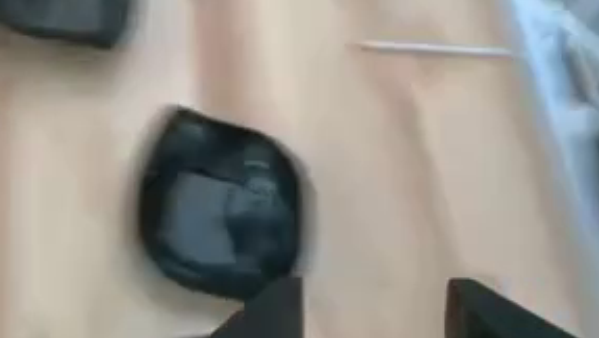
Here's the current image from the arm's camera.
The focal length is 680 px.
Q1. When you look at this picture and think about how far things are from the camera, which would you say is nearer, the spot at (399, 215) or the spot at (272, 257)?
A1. It's the spot at (272, 257).

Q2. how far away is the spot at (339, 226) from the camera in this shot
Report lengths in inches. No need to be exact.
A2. Approximately 14 in.

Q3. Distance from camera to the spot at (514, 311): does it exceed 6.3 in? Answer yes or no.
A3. no

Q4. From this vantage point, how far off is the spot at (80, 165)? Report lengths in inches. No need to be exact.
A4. Depth: 13 in.

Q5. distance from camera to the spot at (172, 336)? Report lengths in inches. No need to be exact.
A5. 12 in.

